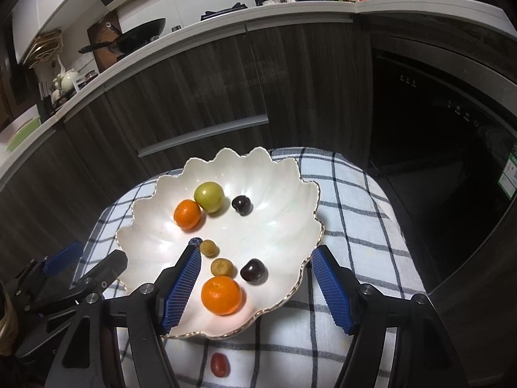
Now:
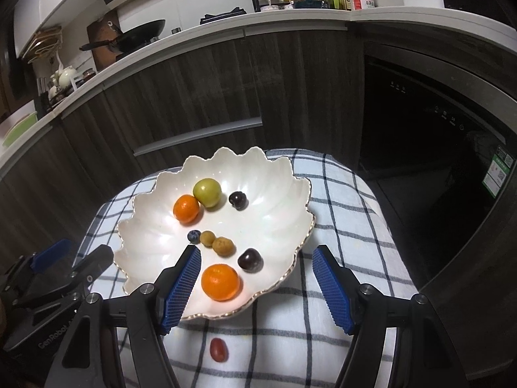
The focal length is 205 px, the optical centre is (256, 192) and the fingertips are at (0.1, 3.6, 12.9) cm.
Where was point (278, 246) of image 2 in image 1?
[283, 255]
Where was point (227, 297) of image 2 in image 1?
[228, 312]
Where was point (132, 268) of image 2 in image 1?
[132, 276]
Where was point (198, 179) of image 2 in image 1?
[200, 182]
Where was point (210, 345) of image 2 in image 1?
[211, 359]
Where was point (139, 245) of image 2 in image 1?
[139, 252]
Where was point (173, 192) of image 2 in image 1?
[174, 197]
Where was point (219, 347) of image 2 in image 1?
[221, 362]
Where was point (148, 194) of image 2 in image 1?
[148, 199]
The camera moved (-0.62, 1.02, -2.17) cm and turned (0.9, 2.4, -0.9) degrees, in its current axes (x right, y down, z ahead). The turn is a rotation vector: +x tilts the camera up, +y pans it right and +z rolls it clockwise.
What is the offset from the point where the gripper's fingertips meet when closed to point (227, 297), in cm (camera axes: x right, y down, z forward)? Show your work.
In image 1: (228, 312)
Lens distortion: too large to triangulate
Estimated depth: about 20.1 cm
Right of the camera: about -3.2 cm
Down from the camera: about 11.5 cm
Offset = (right, down, depth) - fingertips = (-3.2, 11.5, 20.1) - (0.1, 3.6, 12.9) = (-3.3, 7.9, 7.2) cm
Between the fingers? no
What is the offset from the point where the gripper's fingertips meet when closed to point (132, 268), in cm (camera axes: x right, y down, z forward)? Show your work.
In image 1: (132, 276)
Lens distortion: too large to triangulate
Estimated depth: about 22.3 cm
Right of the camera: about -16.5 cm
Down from the camera: about 10.0 cm
Offset = (right, down, depth) - fingertips = (-16.5, 10.0, 22.3) - (0.1, 3.6, 12.9) = (-16.6, 6.4, 9.4) cm
Between the fingers? no
